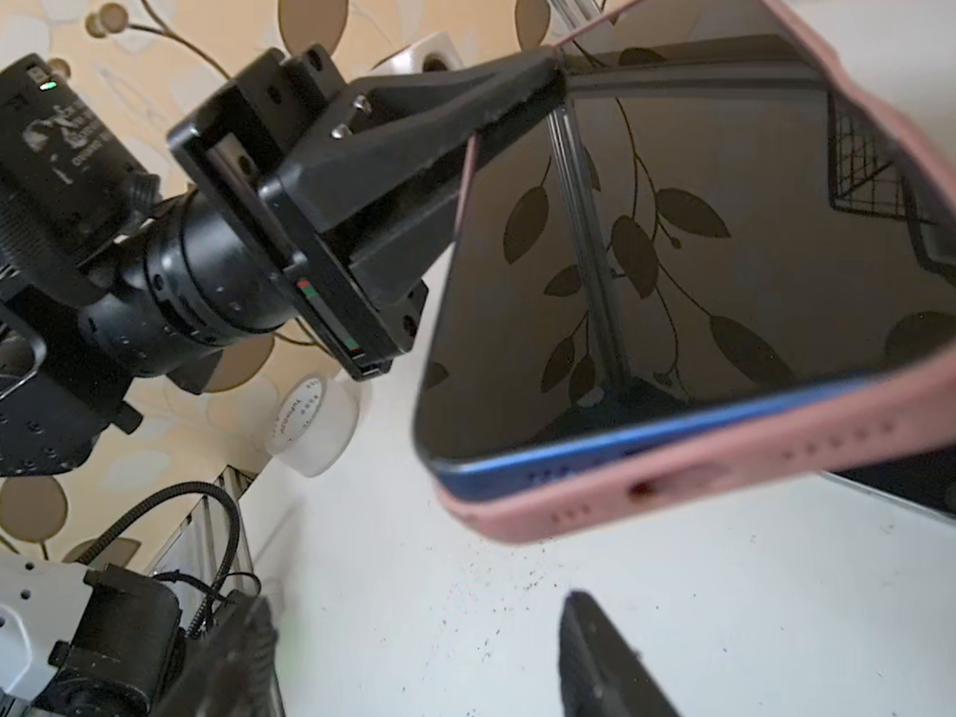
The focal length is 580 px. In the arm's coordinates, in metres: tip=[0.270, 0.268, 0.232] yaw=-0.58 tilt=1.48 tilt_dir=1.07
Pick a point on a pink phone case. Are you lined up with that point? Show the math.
Pink phone case: pixel (910, 419)
Going straight down, the gripper lands: below the picture
Offset right in the picture ≈ 0.072 m
Offset up in the picture ≈ -0.010 m (measured in the arm's xy plane; from this camera angle, the point appears above the landing spot)
Picture right, in the arm's axes = (cos(yaw), sin(yaw)) = (cos(-0.58), sin(-0.58)) = (0.836, -0.548)
Picture up, in the arm's axes = (-sin(yaw), cos(yaw)) = (0.548, 0.836)
Move = offset right × picture right + offset up × picture up = 0.072 × (0.836, -0.548) + (-0.010) × (0.548, 0.836) = (0.055, -0.048) m
New position = tip + move = (0.270, 0.268) + (0.055, -0.048) = (0.325, 0.220) m
Distance to move = √(0.055² + (-0.048)²) = 0.073 m
Lined up (within 0.02 m)? 0.073 ≥ 0.02, so no
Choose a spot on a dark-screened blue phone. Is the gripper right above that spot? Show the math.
Dark-screened blue phone: pixel (715, 259)
Going straight down, the gripper lands: below the picture
Offset right in the picture ≈ 0.067 m
Offset up in the picture ≈ 0.018 m
Picture right, in the arm's axes = (cos(yaw), sin(yaw)) = (cos(-0.58), sin(-0.58)) = (0.836, -0.548)
Picture up, in the arm's axes = (-sin(yaw), cos(yaw)) = (0.548, 0.836)
Move = offset right × picture right + offset up × picture up = 0.067 × (0.836, -0.548) + 0.018 × (0.548, 0.836) = (0.066, -0.022) m
New position = tip + move = (0.270, 0.268) + (0.066, -0.022) = (0.336, 0.246) m
Distance to move = √(0.066² + (-0.022)²) = 0.070 m
Lined up (within 0.02 m)? 0.070 ≥ 0.02, so no
